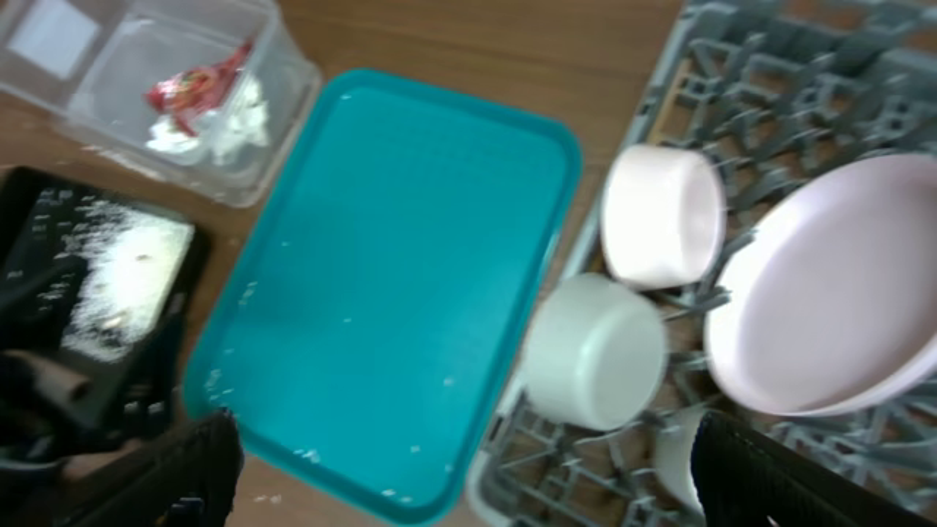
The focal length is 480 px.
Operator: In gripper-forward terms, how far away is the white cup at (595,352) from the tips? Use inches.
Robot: Roughly 7 inches.
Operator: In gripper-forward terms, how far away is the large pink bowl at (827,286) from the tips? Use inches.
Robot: Roughly 9 inches.
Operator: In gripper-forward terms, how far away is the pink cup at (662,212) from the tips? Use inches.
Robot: Roughly 9 inches.
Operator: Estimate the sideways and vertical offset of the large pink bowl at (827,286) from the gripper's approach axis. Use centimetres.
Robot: Move 26 centimetres right and 8 centimetres down.
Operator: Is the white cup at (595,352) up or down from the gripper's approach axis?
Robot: It's down.
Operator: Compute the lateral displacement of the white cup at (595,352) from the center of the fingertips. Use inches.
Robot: Something like 3 inches right.
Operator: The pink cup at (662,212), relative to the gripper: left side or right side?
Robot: Right, no doubt.
